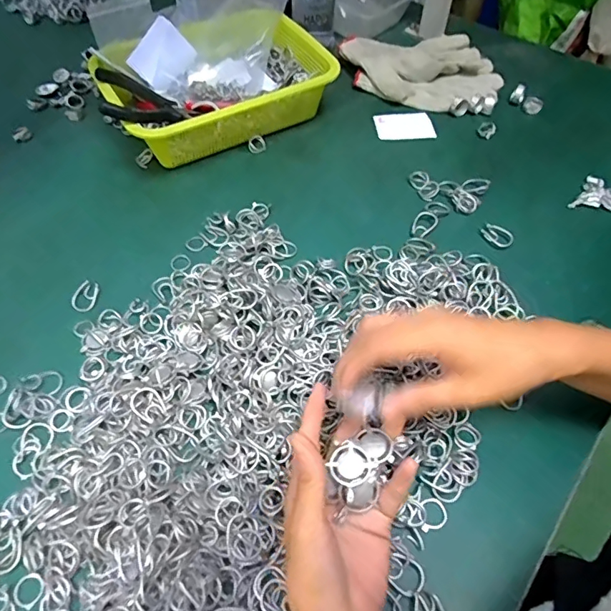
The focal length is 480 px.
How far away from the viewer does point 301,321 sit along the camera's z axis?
0.443 meters

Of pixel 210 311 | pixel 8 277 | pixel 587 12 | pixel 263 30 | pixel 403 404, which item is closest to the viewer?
pixel 403 404

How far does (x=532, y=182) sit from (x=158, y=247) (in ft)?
1.447

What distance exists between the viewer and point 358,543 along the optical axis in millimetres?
301

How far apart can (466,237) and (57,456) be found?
437mm

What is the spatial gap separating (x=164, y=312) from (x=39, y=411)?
0.433 feet

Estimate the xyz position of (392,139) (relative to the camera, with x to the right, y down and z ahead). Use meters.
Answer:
(0.111, -0.212, 0.621)

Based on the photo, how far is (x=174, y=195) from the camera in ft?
1.856

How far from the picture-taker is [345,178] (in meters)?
0.585

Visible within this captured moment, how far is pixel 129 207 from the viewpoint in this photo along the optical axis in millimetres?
554

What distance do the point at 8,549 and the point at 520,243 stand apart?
528 millimetres

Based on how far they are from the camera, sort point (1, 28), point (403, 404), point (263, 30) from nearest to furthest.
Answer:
point (403, 404) < point (263, 30) < point (1, 28)

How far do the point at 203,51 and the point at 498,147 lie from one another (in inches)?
15.69

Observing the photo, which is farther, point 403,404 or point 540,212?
point 540,212

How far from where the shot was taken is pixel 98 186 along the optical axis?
0.577 meters

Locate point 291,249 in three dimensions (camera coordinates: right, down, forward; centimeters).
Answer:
(-1.5, -6.0, 51.5)

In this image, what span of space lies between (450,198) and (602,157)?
21.2 cm

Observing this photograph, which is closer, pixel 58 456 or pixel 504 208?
pixel 58 456

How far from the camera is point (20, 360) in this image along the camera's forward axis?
0.437 m

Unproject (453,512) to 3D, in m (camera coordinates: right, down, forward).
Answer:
(0.111, 0.155, 0.364)

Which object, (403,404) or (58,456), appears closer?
(403,404)

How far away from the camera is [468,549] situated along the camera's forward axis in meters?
0.352

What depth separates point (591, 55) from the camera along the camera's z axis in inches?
54.53
